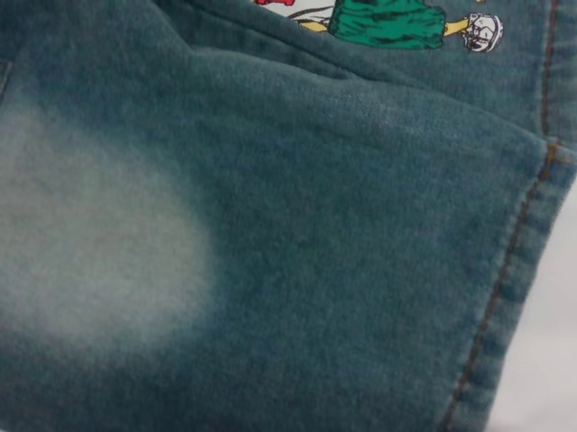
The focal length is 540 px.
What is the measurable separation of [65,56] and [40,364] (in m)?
0.139

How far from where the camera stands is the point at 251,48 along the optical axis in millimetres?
263

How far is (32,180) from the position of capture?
24.2cm

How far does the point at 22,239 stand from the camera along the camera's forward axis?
23.4 centimetres

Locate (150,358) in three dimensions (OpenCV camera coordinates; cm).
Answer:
(-5.7, 5.6, 21.7)

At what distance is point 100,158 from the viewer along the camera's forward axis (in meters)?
0.243

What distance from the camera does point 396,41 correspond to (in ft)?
0.864

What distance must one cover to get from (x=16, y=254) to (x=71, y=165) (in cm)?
4.4

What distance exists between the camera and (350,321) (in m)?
0.218

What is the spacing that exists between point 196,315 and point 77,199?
74 mm

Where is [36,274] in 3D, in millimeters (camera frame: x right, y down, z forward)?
(-107, 24, 229)

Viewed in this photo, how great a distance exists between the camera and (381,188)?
0.228 metres

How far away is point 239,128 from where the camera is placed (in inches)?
9.30

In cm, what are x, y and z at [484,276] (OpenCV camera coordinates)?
(7.7, 2.4, 22.2)

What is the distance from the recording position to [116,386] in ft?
0.703

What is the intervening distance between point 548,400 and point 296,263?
4.34 inches

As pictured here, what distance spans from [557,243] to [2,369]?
0.759 ft

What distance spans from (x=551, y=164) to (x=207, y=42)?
0.545 ft
